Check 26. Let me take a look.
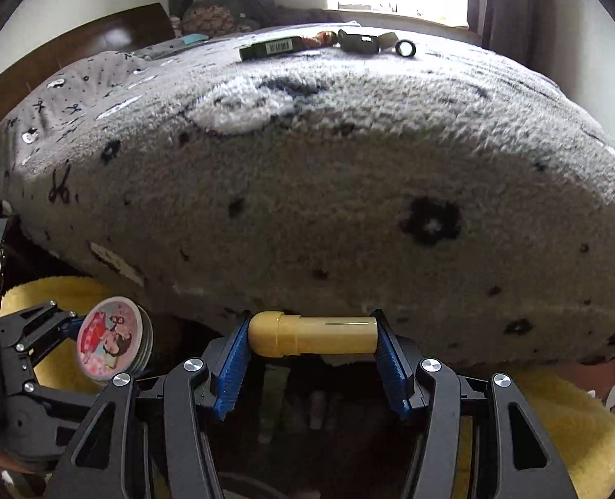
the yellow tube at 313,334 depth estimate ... 10 centimetres
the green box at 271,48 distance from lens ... 25 centimetres
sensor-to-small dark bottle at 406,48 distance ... 23 centimetres
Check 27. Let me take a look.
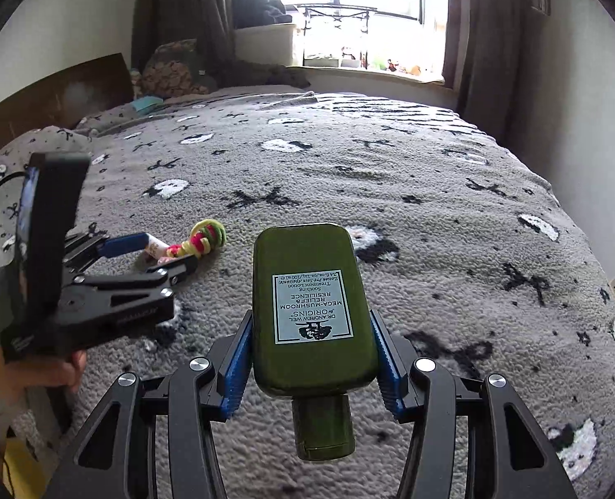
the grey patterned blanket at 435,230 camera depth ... 28 centimetres
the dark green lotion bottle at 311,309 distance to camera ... 10 centimetres
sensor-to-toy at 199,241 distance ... 24 centimetres
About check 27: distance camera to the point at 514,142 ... 108 centimetres
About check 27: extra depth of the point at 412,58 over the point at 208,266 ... 131 centimetres
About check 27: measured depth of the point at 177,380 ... 6 centimetres
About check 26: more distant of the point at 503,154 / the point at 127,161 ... The point at 127,161
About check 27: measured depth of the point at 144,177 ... 42 centimetres
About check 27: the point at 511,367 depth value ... 15 centimetres
